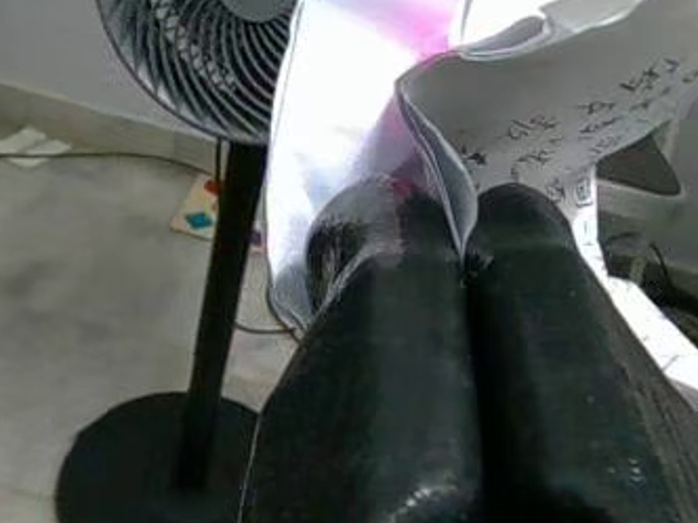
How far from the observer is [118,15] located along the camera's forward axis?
0.610m

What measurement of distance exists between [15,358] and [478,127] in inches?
43.32

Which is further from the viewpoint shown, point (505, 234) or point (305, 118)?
point (305, 118)

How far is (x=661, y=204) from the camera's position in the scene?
1.072 m

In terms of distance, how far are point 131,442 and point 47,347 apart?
0.654ft

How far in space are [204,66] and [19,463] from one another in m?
0.583

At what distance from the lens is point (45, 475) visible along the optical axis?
987 mm

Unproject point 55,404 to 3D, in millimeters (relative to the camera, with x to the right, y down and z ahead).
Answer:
(-353, 170, 1064)

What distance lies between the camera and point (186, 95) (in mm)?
627

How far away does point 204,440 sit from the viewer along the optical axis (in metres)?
0.946

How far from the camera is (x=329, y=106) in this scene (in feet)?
0.382

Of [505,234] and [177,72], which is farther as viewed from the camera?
[177,72]

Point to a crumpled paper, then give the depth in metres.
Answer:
(514,40), 0.094 metres

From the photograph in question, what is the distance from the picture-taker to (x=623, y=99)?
104 mm

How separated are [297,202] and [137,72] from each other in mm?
551

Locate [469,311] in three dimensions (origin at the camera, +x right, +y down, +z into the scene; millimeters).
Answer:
(10, 4, 72)

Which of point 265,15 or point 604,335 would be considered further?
point 265,15

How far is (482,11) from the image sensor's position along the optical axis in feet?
0.371
